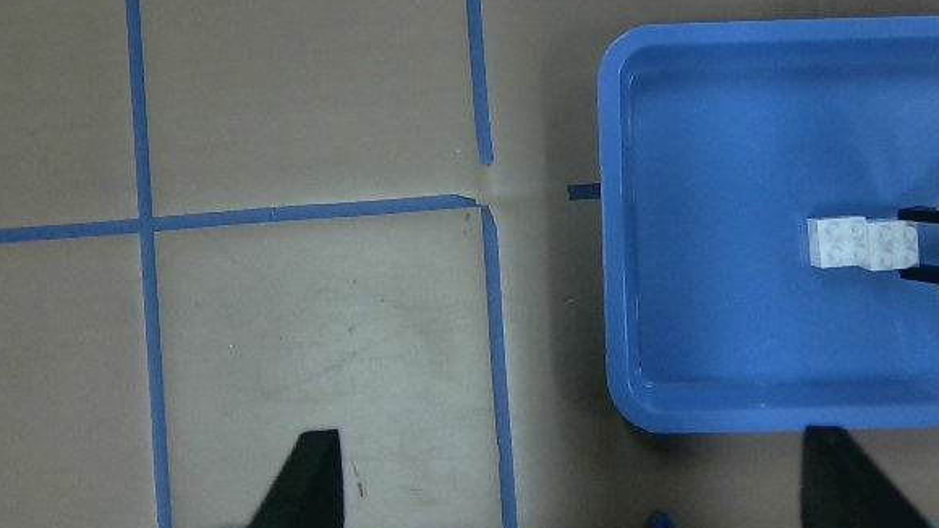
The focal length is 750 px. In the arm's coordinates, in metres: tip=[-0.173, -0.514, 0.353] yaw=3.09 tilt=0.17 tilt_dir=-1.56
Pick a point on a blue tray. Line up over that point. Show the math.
Blue tray: at (745, 130)
Going straight down, the gripper lands at: (546, 280)
Offset right in the picture ~ 0.139 m
Offset up in the picture ~ 0.101 m
Picture right, in the arm's axes = (cos(yaw), sin(yaw)) = (cos(3.09), sin(3.09)) = (-0.999, 0.052)
Picture up, in the arm's axes = (-sin(yaw), cos(yaw)) = (-0.052, -0.999)
Move = offset right * picture right + offset up * picture up = 0.139 * (-0.999, 0.052) + 0.101 * (-0.052, -0.999) = (-0.144, -0.094) m
Goal = tip + move = (-0.173, -0.514) + (-0.144, -0.094) = (-0.317, -0.608) m
Length of the move = sqrt((-0.144)**2 + (-0.094)**2) = 0.172 m
Lined up before the move (within 0.02 m)? 0.172 >= 0.02, so no
